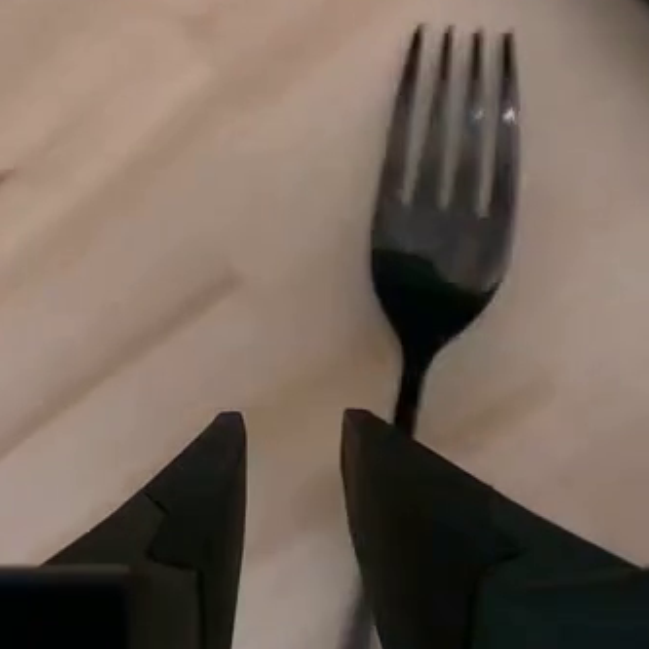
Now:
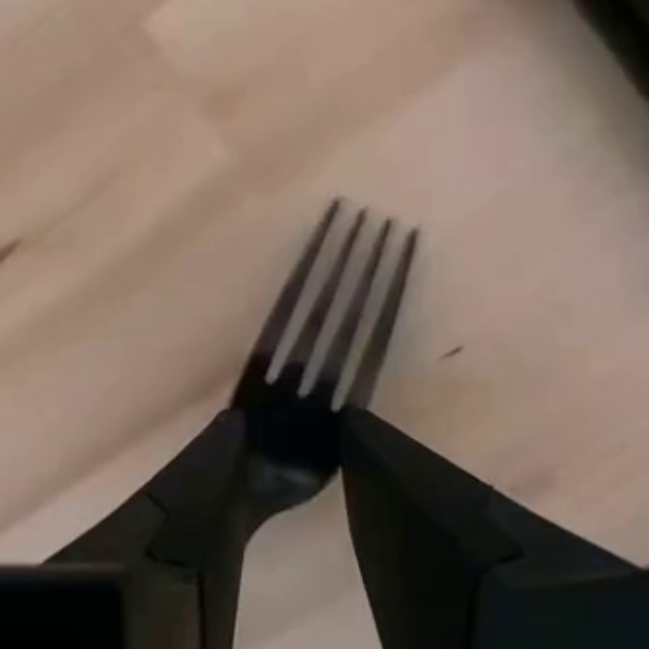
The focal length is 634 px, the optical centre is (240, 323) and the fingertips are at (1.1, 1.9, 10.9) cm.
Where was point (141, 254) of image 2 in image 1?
[128, 176]
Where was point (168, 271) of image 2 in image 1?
[156, 191]
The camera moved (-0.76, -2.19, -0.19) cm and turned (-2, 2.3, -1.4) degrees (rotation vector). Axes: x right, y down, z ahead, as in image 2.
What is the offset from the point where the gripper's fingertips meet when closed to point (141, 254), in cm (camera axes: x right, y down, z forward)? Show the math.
Match in image 1: (128, 176)
Lens distortion: small
Without the rotation = (128, 176) rotated by (2, -2.3, 1.4) degrees = (104, 148)
Shift in y = 148 - 254 = -106 px
Pixels from centre = 148 - 323 = -175 px
Depth = (focal length * move down - pixels from centre * move ahead) / shift = (634 * (-2.19) - (-175) * (-0.19)) / (-106) = (-1388.46 - 33.25) / (-106) = -1421.71 / (-106) = 13.4 cm
Right of the camera = (x - centre x) * depth / focal length = (141 - 240) * 13.4 / 634 = -2.1 cm
Down from the camera = (y - centre y) * depth / focal length = (254 - 323) * 13.4 / 634 = -1.5 cm
Offset = (right, down, depth) - fingertips = (-2.1, -1.5, 13.4) - (1.1, 1.9, 10.9) = (-3.2, -3.4, 2.5) cm
Between the fingers? no
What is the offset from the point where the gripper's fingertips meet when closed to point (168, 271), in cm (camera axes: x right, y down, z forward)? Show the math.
Match in image 1: (156, 191)
Lens distortion: small
Without the rotation = (156, 191) rotated by (2, -2.3, 1.4) degrees = (133, 164)
Shift in y = 164 - 271 = -107 px
Pixels from centre = 164 - 323 = -159 px
Depth = (focal length * move down - pixels from centre * move ahead) / shift = (634 * (-2.19) - (-159) * (-0.19)) / (-107) = (-1388.46 - 30.21) / (-107) = -1418.67 / (-107) = 13.3 cm
Right of the camera = (x - centre x) * depth / focal length = (168 - 240) * 13.3 / 634 = -1.5 cm
Down from the camera = (y - centre y) * depth / focal length = (271 - 323) * 13.3 / 634 = -1.1 cm
Offset = (right, down, depth) - fingertips = (-1.5, -1.1, 13.3) - (1.1, 1.9, 10.9) = (-2.6, -3.0, 2.4) cm
Between the fingers? no
